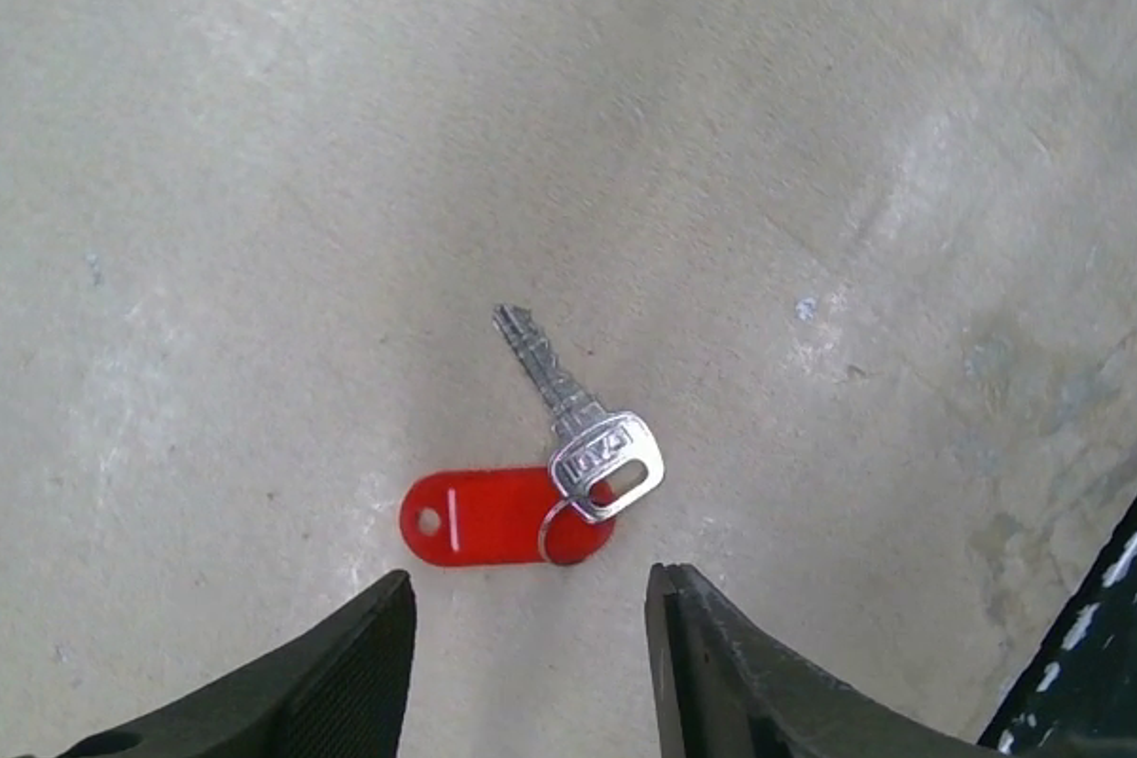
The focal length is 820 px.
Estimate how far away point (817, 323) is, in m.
0.182
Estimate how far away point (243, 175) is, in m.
0.169
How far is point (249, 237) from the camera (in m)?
0.171
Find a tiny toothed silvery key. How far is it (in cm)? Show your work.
Position in the image: (605, 438)
Edges: (494, 314), (634, 500)
Size in pixels = sqrt((634 - 494)^2 + (500 - 314)^2) = 233 px
Physical size: about 5.3 cm
Depth = focal length * physical size / size in pixels = 820 * 5.3 / 233 = 18.7 cm
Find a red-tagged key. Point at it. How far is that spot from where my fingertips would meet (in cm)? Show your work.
Where the fingertips would meet: at (542, 578), depth: about 14.8 cm
Red-tagged key: at (482, 514), depth: about 18.3 cm
Forward = object depth - fingertip depth = 18.3 - 14.8 = 3.5 cm
Right of the fingertips: about -1.6 cm
Down from the fingertips: about -0.9 cm
Total distance = sqrt(forward^2 + right^2 + down^2) = sqrt(3.5^2 + (-1.6)^2 + (-0.9)^2) = 4.0 cm
